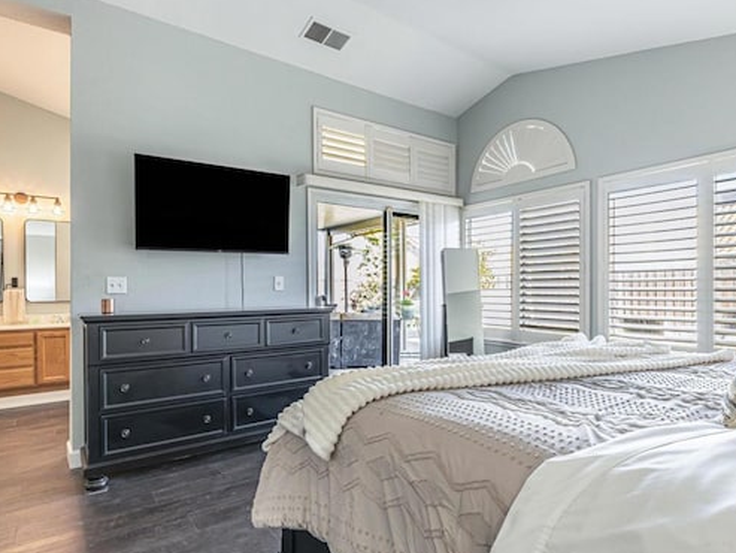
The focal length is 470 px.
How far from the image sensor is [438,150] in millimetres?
4992

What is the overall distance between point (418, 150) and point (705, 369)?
3490 mm

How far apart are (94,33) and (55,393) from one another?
3817mm

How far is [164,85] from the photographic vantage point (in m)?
3.50

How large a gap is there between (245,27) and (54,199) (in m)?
3.47

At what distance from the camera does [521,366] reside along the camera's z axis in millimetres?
1655

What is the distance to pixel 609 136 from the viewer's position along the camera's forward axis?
12.5ft

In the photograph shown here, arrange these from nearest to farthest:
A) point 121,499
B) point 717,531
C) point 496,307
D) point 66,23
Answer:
point 717,531 < point 121,499 < point 66,23 < point 496,307

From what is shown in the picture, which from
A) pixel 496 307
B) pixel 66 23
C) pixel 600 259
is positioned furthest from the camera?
pixel 496 307

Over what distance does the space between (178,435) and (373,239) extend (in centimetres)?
239

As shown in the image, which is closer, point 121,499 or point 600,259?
point 121,499

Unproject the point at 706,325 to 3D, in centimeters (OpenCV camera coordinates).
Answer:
(236, 34, 321)

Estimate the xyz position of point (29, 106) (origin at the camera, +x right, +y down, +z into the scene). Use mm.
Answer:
(-3788, -1896, 5353)

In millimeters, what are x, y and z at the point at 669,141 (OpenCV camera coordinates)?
(2236, -999, 3444)

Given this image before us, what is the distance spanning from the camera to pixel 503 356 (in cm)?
207

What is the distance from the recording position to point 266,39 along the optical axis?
12.3ft

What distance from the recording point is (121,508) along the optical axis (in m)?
2.49

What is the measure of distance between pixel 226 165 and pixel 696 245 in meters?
3.55

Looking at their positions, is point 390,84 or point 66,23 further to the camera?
point 390,84

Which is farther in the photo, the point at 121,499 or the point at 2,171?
the point at 2,171

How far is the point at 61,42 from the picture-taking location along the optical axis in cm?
403

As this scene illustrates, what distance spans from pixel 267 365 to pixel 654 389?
8.47ft

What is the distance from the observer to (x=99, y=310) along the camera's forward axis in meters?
3.21
